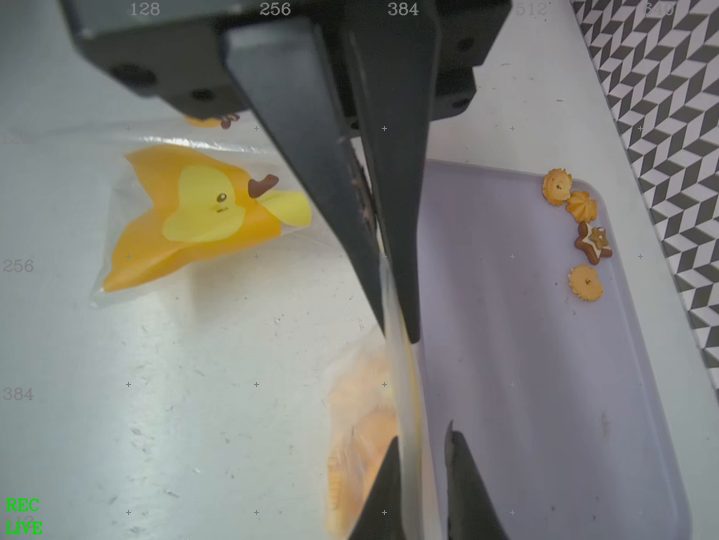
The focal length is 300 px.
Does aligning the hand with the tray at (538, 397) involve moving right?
yes
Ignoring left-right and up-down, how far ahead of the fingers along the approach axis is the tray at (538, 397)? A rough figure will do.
about 17 cm
